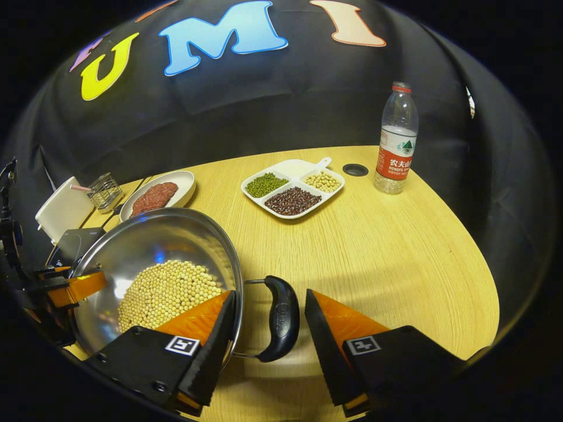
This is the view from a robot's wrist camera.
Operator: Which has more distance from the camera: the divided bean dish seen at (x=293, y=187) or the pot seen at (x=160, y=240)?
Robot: The divided bean dish
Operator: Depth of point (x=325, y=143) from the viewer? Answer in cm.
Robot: 50.3 centimetres
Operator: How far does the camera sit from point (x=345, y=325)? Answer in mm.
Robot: 84 millimetres
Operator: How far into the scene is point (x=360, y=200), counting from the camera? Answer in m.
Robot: 0.298 metres
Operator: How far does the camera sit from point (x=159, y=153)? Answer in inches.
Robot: 19.4 inches
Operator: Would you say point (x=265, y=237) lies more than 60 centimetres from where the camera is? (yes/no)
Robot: No
